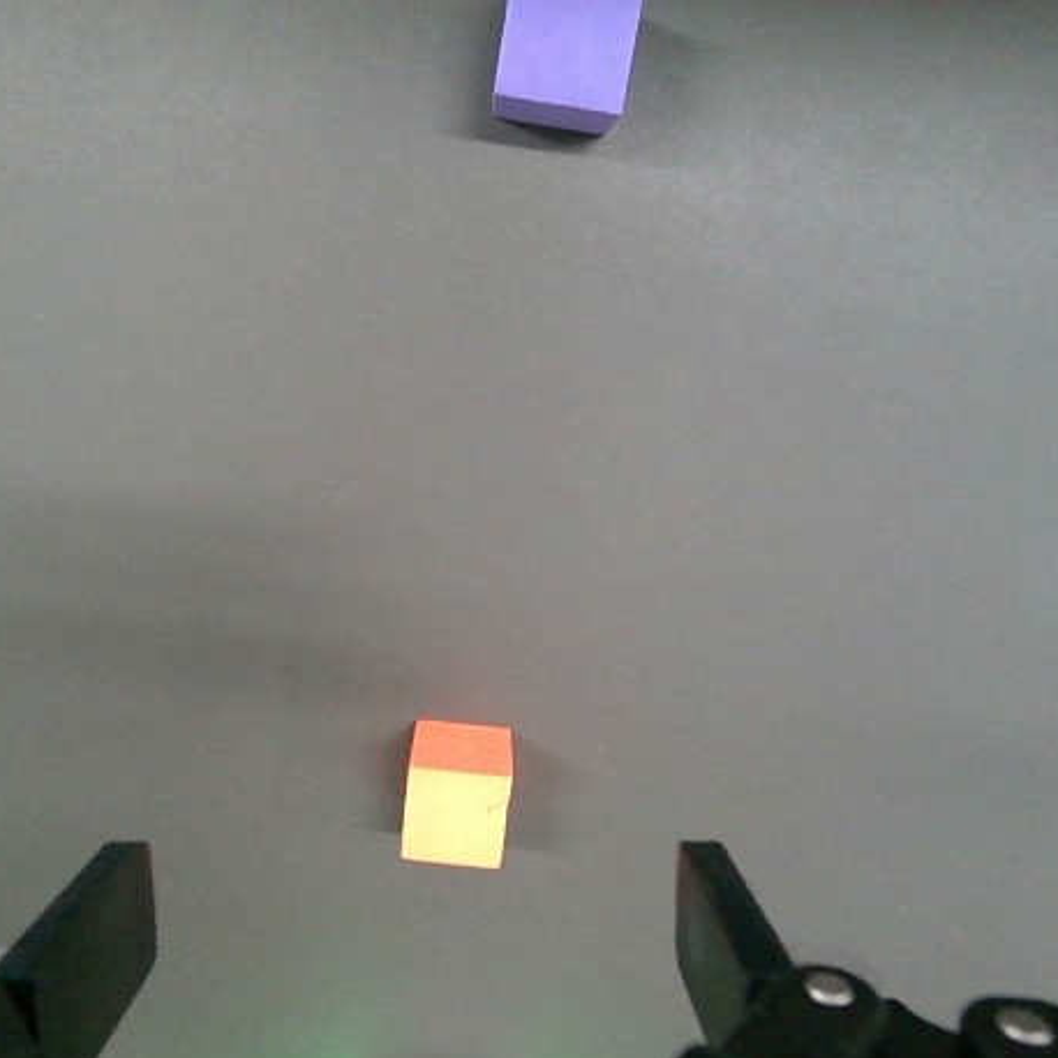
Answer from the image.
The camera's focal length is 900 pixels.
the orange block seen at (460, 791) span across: 0.062 metres
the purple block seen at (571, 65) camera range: 0.418 metres
